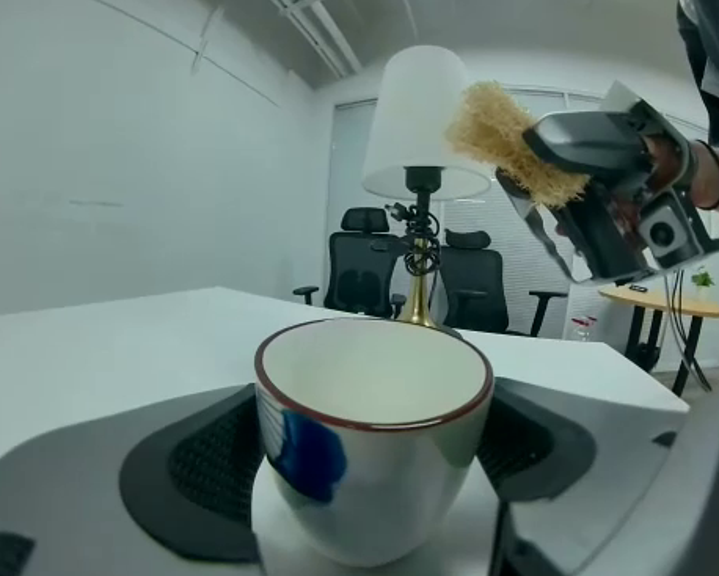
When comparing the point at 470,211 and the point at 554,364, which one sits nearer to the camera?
the point at 554,364

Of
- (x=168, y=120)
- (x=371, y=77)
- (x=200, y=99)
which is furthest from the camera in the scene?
(x=371, y=77)

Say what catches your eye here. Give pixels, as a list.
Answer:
- cup (375, 386)

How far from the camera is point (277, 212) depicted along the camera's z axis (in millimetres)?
1922

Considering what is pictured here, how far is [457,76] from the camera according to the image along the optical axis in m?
0.202

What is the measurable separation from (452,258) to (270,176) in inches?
61.87

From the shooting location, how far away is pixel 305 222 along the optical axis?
2.260 metres

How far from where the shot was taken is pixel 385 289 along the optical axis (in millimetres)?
1623

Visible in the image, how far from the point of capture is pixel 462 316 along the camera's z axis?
3.838 feet

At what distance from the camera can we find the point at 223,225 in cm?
149.7

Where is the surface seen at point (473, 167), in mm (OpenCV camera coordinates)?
(111, -117, 199)

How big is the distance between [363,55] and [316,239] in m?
2.051

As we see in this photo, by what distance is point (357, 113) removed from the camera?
6.437 ft

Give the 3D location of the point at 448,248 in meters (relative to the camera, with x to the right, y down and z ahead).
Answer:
(0.580, -0.253, 1.472)

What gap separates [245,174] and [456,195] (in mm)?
1780

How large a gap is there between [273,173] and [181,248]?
0.996 meters

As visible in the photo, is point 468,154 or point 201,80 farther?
point 201,80

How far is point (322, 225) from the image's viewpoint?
2.282 meters
